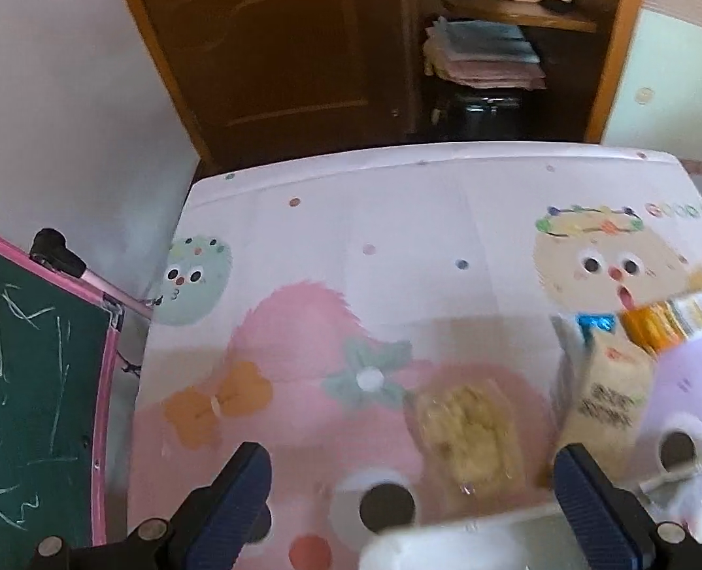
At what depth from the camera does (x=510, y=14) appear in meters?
0.629

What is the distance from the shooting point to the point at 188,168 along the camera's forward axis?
4.762 feet

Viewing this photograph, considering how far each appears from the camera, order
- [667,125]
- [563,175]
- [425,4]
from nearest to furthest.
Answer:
[563,175], [667,125], [425,4]

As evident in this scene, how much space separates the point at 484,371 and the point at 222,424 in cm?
22.0

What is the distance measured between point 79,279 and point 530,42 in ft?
3.993

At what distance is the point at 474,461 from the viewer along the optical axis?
0.237 meters

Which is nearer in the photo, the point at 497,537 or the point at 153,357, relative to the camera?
the point at 497,537

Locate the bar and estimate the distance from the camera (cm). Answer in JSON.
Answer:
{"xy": [675, 317], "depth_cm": 26.6}

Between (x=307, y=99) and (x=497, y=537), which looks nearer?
(x=497, y=537)

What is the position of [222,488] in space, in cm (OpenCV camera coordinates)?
(-3.4, 4.9, 8.8)

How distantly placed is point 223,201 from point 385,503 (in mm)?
373

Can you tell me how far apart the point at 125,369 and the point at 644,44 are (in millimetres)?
1321

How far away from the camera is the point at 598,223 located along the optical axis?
355mm

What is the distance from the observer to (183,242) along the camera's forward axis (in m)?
0.437

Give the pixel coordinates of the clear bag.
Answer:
(466,435)

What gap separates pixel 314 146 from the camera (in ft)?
5.005

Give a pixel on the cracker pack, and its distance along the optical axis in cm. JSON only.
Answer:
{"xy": [606, 399], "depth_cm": 23.8}

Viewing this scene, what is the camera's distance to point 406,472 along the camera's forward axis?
26.6 centimetres

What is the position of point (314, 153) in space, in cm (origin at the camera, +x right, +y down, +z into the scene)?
(-15.7, -52.5, 155.2)

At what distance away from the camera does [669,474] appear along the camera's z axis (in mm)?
153
